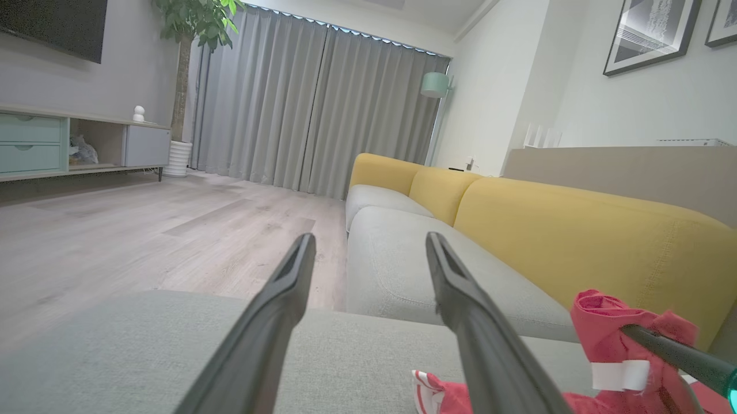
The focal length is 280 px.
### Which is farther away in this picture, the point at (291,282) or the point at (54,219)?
The point at (54,219)

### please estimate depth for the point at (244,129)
3.46m

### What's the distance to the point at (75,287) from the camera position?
0.88m

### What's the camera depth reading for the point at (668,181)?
0.88m

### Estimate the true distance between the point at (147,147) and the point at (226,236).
1.30m

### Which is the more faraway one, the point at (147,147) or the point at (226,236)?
The point at (147,147)

